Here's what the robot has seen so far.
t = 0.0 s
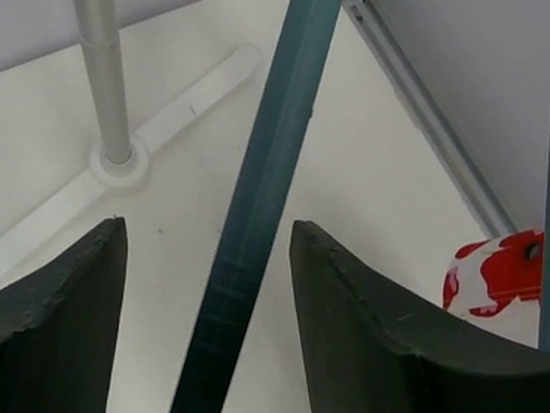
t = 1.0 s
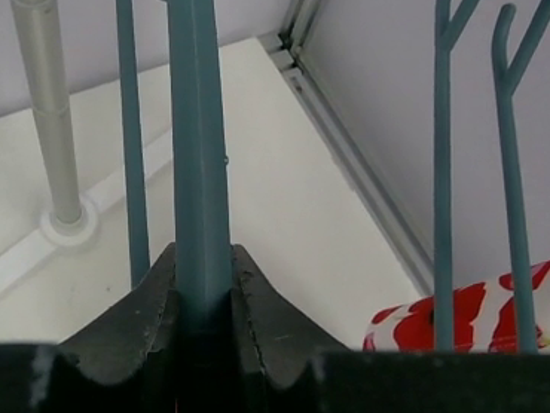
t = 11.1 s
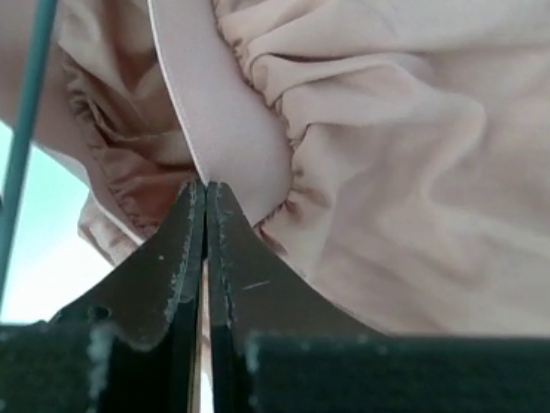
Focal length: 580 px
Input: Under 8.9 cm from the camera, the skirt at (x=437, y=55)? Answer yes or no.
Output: no
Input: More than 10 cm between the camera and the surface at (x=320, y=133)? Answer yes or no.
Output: yes
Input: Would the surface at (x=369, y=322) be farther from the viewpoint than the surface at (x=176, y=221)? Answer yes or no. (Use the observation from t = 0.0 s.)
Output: no
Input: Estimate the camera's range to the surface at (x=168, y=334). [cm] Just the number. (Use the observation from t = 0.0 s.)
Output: 54.1
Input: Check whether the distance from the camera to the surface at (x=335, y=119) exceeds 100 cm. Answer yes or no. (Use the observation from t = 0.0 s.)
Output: no
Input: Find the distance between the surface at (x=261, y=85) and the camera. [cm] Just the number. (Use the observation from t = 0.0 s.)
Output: 65.4
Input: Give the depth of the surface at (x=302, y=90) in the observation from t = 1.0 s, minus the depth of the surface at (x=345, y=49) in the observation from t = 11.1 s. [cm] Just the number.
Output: 56.4
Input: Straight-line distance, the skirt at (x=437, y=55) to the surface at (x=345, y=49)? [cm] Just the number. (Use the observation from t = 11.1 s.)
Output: 3.4
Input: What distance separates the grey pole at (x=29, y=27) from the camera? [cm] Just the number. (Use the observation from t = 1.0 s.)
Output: 27.4
